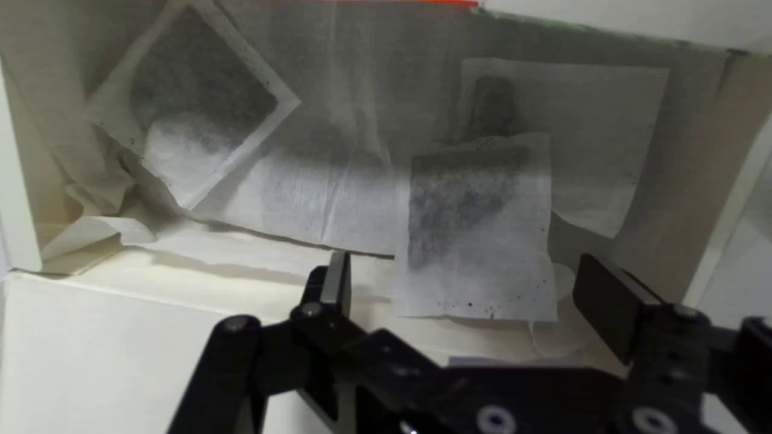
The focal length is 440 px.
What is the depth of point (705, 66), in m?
0.156
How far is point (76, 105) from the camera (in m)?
0.186
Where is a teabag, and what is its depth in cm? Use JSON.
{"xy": [473, 199], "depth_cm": 18.2}
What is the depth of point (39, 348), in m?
0.179
